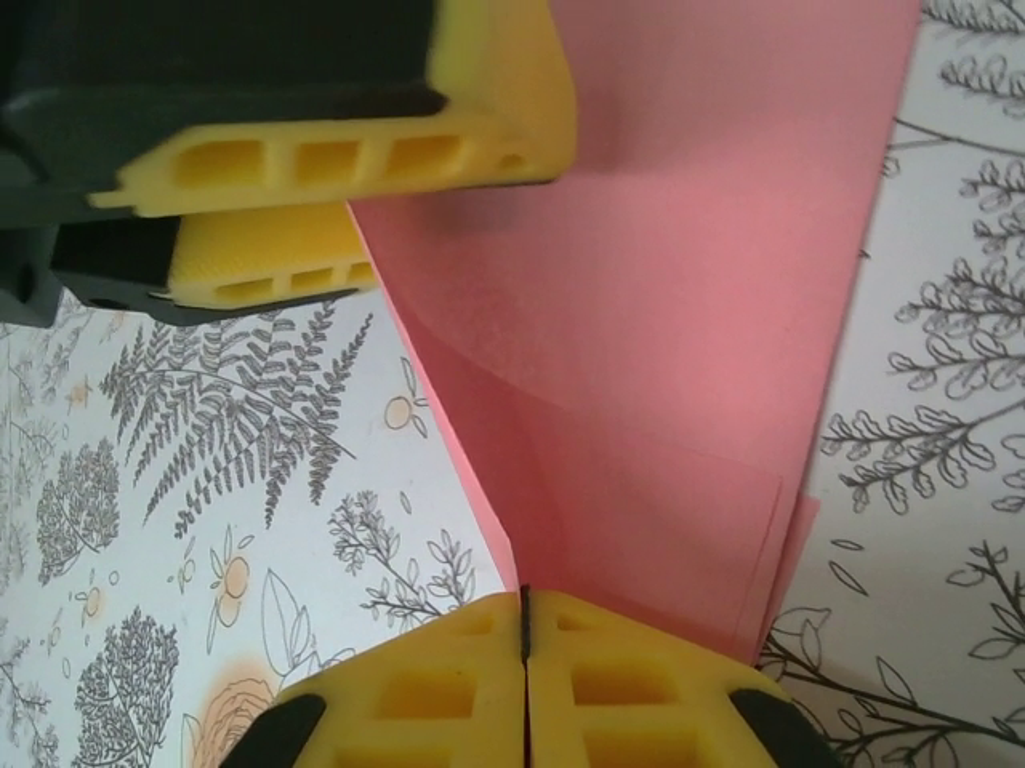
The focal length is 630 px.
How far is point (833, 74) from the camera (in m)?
0.105
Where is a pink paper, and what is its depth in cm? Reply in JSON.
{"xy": [625, 324], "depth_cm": 11.5}
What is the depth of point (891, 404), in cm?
8.8
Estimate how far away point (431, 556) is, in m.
0.129
